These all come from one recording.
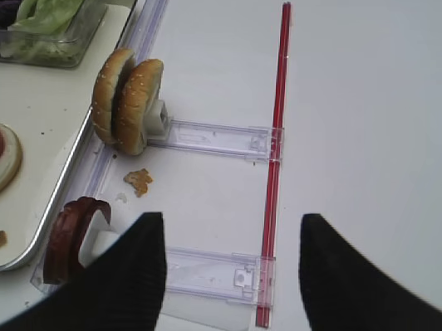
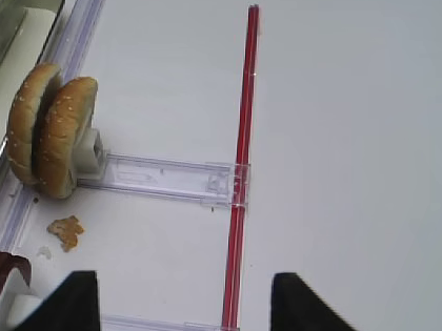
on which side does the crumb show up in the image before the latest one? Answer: Left.
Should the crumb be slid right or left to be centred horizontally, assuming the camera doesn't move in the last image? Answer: Right.
